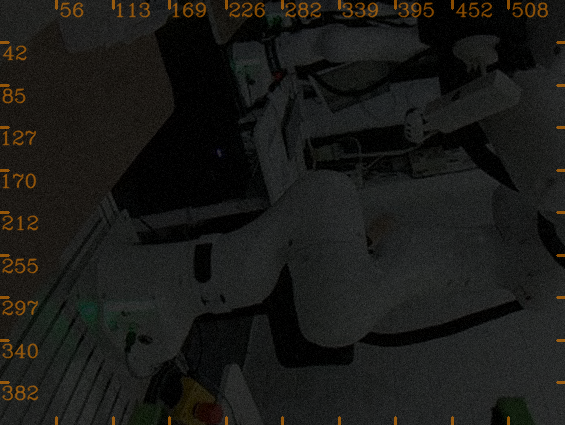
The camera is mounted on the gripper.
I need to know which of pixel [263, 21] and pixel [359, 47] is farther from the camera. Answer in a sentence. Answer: That would be pixel [263, 21].
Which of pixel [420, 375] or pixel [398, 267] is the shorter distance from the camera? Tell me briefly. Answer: Pixel [398, 267], it seems.
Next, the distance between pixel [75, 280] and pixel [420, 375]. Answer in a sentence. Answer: It's about 2720 mm.
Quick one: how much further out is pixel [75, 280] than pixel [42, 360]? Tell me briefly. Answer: Looks like 109 mm.
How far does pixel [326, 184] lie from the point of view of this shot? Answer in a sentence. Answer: Pixel [326, 184] sits about 784 mm away.
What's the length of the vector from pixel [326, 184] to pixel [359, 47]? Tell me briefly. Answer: Just about 1135 mm.
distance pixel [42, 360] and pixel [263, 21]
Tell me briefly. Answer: Roughly 1968 mm in a straight line.
